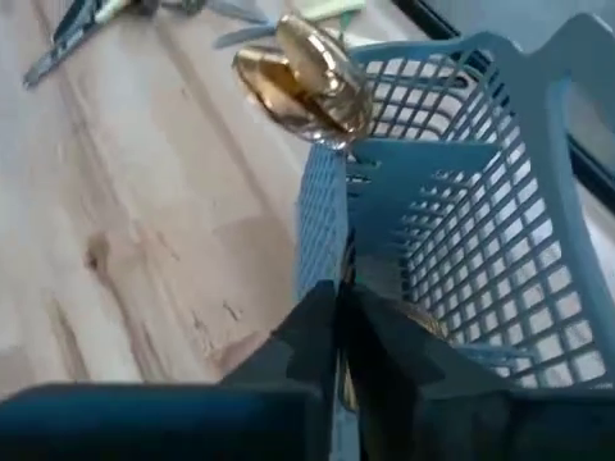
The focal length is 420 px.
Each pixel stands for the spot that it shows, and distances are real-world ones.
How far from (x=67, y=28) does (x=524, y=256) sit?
0.432 meters

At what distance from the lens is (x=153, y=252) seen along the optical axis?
0.287 m

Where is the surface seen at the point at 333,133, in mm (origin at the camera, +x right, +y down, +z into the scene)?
(10, -39, 168)

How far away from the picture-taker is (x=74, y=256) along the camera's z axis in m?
0.274

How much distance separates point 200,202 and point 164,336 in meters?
0.104

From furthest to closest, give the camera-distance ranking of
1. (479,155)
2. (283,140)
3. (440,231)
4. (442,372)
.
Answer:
(283,140) > (440,231) > (479,155) > (442,372)

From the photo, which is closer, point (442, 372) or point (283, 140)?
point (442, 372)

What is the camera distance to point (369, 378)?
80mm

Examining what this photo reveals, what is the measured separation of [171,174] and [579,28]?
0.271 meters

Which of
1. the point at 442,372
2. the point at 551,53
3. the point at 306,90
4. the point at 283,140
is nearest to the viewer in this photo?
the point at 442,372

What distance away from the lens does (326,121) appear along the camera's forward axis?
0.164 m

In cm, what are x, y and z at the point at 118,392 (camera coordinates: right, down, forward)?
(-1.6, 1.4, 3.5)

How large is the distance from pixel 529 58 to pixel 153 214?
0.253 meters

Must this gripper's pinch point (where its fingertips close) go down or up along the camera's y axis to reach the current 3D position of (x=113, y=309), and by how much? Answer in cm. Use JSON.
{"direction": "down", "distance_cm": 3.2}

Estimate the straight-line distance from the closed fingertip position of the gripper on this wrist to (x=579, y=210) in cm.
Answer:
11.6

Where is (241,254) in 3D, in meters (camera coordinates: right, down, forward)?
(-0.048, 0.017, 0.301)

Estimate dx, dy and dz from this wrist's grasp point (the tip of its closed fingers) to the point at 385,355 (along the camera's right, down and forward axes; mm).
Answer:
(3, 3, -40)

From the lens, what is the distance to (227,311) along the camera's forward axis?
275 mm

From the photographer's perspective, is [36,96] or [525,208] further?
[36,96]

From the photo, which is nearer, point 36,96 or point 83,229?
point 83,229

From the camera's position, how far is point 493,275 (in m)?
0.214

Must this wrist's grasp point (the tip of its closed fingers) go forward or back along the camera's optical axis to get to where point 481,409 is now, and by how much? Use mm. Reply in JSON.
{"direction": "back", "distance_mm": 68}

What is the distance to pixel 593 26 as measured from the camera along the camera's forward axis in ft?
0.541

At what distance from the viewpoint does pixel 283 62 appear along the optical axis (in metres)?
0.157

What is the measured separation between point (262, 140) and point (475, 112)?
0.621ft

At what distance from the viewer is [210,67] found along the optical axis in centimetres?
40.2
